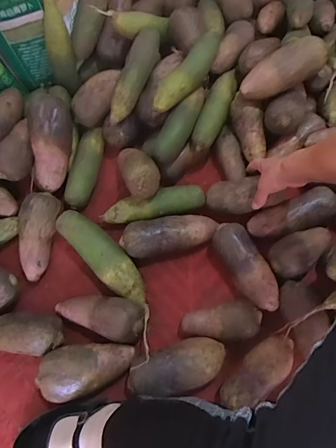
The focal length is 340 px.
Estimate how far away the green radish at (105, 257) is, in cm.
63.5
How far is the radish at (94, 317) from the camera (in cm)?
59.2
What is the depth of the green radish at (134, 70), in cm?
68.1
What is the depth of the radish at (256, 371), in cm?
53.8
